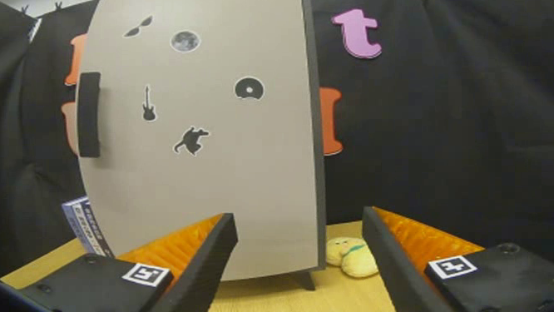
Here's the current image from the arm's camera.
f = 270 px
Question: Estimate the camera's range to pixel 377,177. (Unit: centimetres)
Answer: 113.0 cm.

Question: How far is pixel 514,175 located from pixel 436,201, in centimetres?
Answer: 41.0 cm.

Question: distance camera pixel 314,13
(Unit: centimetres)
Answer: 108.3 cm.

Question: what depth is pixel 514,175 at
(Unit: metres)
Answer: 0.845 m.

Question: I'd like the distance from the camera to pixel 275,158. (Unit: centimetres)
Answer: 43.9 cm.

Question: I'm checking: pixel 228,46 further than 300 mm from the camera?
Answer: Yes.

